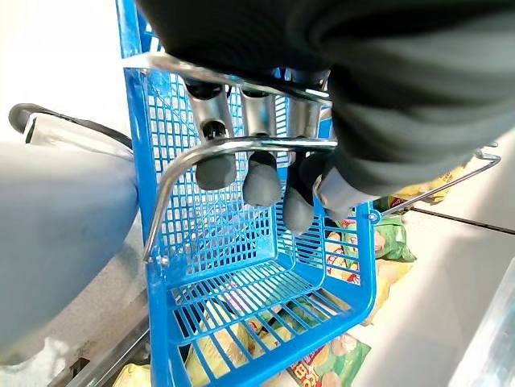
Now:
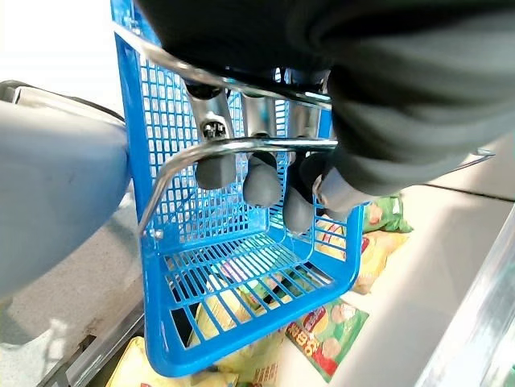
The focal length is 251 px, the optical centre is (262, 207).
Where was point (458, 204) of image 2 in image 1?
[461, 234]
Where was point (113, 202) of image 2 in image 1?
[118, 236]
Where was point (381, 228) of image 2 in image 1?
[384, 256]
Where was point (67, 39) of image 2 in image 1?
[82, 65]
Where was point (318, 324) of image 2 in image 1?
[317, 356]
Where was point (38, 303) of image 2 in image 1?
hidden
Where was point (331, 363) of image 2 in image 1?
out of view
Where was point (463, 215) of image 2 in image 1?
[467, 246]
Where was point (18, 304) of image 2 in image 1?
hidden
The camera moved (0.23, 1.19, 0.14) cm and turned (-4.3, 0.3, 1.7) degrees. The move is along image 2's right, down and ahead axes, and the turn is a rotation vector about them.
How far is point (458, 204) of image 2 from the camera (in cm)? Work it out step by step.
Same point in image 1: (461, 234)
Lens distortion: small
With the camera's turn undone = (461, 234) rotated by (4.3, -0.3, -1.7) degrees = (458, 209)
Shift in y = 209 - 204 = 5 px, too small to triangulate
Depth ~ 56.2 cm
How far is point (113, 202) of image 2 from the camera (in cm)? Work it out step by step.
Same point in image 1: (118, 236)
Lens distortion: small
With the camera's turn undone = (118, 236) rotated by (4.3, -0.3, -1.7) degrees = (118, 221)
Shift in y = 221 - 202 = 19 px
Pixels from centre = 221 - 207 = 14 px
Depth = (focal length * move down - pixels from centre * move ahead) / shift = (251 * 1.19 - 14 * 0.14) / 19 = (298.69 - 1.96) / 19 = 296.73 / 19 = 15.6 cm
